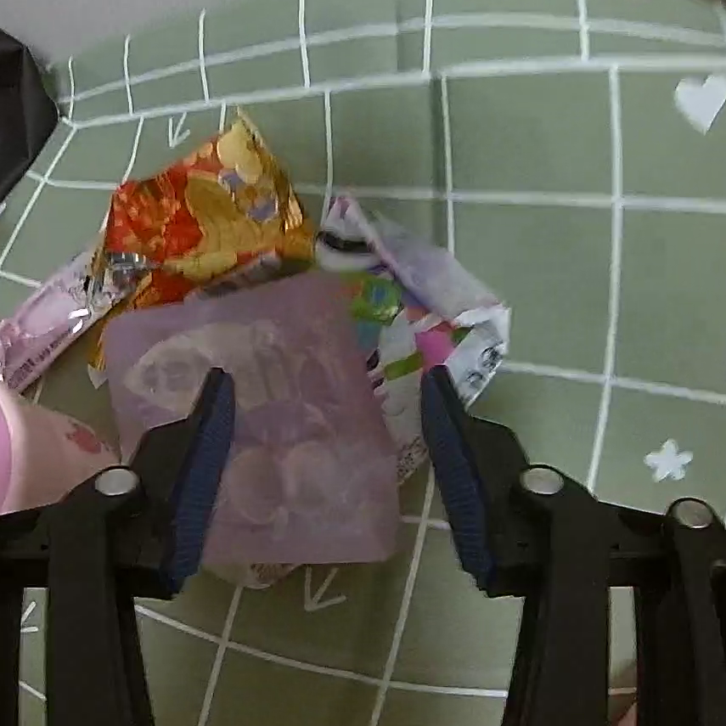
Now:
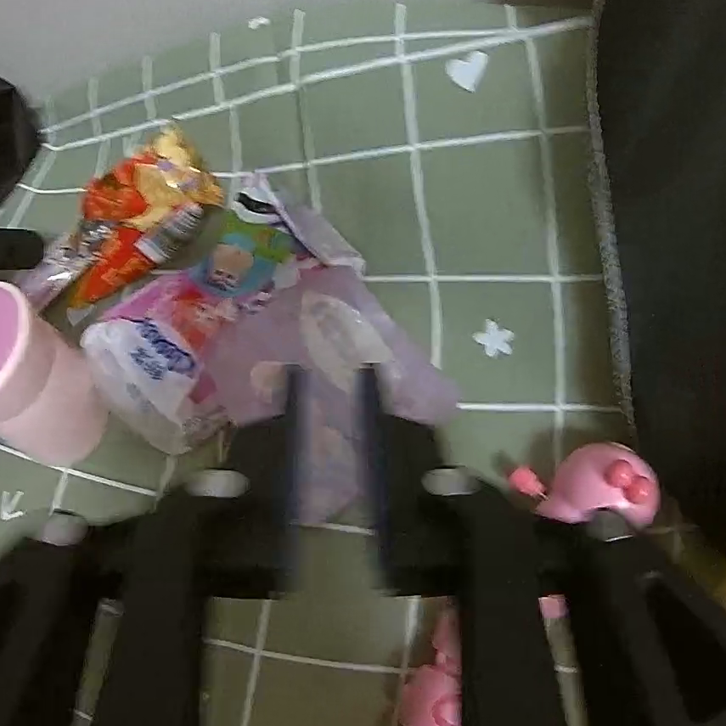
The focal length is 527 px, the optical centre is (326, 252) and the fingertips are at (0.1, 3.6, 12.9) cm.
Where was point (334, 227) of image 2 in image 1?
[467, 270]
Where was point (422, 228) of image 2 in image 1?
[610, 315]
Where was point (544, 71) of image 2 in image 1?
out of view
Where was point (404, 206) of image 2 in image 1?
[590, 283]
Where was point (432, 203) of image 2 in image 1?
[630, 284]
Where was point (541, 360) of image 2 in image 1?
[717, 491]
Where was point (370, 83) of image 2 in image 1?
[545, 92]
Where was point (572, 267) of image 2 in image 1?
out of view
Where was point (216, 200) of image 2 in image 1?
[302, 247]
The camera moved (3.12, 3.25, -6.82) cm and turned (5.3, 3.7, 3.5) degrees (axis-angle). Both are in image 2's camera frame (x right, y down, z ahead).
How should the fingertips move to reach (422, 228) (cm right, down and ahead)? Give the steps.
Same point in image 1: (610, 315)
Lens distortion: too large to triangulate
Depth ≈ 19.3 cm
Right of the camera = (x - centre x) × depth / focal length = (422 - 326) × 19.3 / 527 = 3.5 cm
Down from the camera = (y - centre y) × depth / focal length = (228 - 252) × 19.3 / 527 = -0.9 cm
From the fingertips = (right, down, depth) - fingertips = (3.5, -0.9, 19.3) - (0.1, 3.6, 12.9) = (3.4, -4.5, 6.4) cm
Is that point where the fingertips would close? no
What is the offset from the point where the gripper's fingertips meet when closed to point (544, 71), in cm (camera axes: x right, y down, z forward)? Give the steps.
Same point in image 1: out of view, so can't triangulate
Depth ≈ 15.9 cm
Right of the camera ≈ 7.4 cm
Down from the camera ≈ -6.1 cm
From the fingertips = (right, down, depth) - fingertips = (7.4, -6.1, 15.9) - (0.1, 3.6, 12.9) = (7.3, -9.7, 3.0) cm
Is that point where the fingertips would close? no
